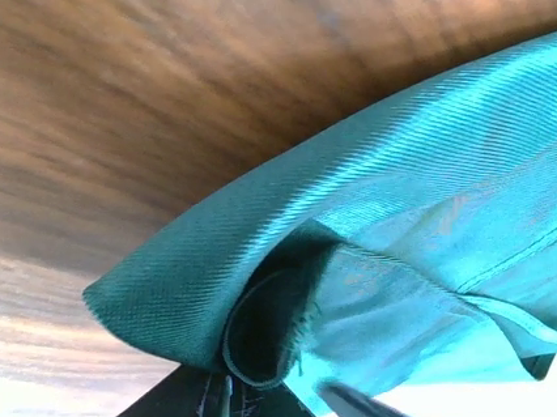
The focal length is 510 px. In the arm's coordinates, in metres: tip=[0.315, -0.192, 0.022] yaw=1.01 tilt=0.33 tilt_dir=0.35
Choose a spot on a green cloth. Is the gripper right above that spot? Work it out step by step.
Green cloth: at (460, 233)
Where the gripper would land: (225, 302)
Error right in the picture: about 0.072 m
Error up in the picture: about 0.012 m
Picture right, in the arm's axes = (cos(yaw), sin(yaw)) = (cos(1.01), sin(1.01)) = (0.532, 0.847)
Picture up, in the arm's axes = (-sin(yaw), cos(yaw)) = (-0.847, 0.532)
Move = error right * picture right + error up * picture up = 0.072 * (0.532, 0.847) + 0.012 * (-0.847, 0.532) = (0.028, 0.067) m
Goal = tip + move = (0.315, -0.192) + (0.028, 0.067) = (0.343, -0.125) m
Length of the move = sqrt(0.028^2 + 0.067^2) = 0.073 m
Lined up (within 0.02 m)? 0.073 >= 0.02, so no
